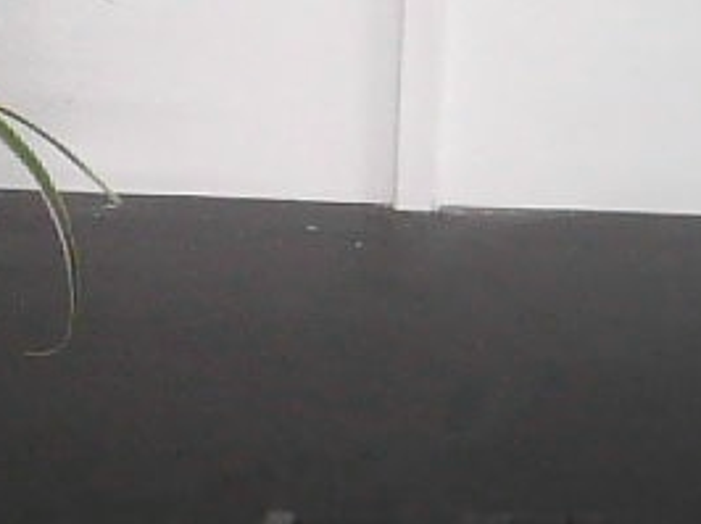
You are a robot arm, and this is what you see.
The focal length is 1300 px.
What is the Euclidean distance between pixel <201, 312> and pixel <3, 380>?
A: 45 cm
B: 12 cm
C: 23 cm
B
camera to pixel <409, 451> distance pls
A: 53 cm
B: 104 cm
A
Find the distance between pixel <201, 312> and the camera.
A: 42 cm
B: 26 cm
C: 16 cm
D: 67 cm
D
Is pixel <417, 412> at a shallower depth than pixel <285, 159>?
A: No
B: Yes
B
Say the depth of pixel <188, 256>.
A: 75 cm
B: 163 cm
A
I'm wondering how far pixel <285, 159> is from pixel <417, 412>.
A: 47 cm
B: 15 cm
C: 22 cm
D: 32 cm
D
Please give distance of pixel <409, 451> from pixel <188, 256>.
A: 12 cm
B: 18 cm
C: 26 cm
C
